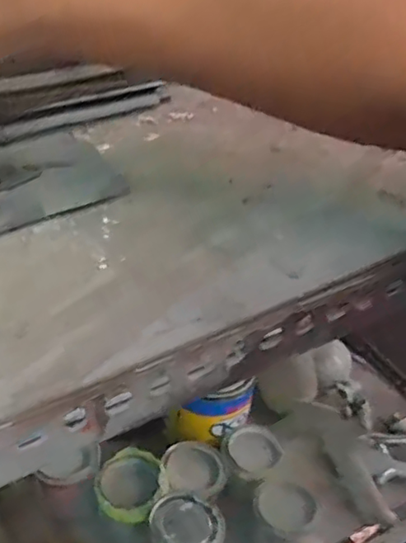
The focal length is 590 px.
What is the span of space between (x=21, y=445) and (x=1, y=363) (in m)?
0.051

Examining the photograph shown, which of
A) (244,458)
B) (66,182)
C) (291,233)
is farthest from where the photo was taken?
(244,458)

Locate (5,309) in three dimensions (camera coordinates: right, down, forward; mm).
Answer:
(-98, 18, 285)

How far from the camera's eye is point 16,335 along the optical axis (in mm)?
268

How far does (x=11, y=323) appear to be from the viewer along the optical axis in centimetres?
27.5

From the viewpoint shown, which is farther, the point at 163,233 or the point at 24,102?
the point at 24,102

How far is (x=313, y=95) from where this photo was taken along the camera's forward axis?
0.995 feet

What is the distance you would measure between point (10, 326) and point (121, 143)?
0.205 metres

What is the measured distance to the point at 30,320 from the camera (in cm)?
27.8

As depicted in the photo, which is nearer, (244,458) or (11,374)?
(11,374)

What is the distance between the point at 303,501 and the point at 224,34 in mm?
479

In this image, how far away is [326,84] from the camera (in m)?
0.297

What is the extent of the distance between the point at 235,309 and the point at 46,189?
0.160 metres

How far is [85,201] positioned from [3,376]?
0.156 metres

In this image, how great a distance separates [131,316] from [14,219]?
116 mm

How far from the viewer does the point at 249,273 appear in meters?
0.316

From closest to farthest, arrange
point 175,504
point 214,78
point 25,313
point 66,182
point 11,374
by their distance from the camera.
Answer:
point 11,374 < point 25,313 < point 214,78 < point 66,182 < point 175,504

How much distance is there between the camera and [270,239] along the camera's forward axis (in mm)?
341

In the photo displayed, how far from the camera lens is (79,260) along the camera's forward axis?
1.056 feet

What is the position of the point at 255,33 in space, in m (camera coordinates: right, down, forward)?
(0.023, -0.108, 0.299)

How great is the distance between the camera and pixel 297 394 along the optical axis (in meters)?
0.713

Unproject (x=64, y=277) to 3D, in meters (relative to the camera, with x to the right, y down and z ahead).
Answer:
(-0.073, 0.003, 0.309)
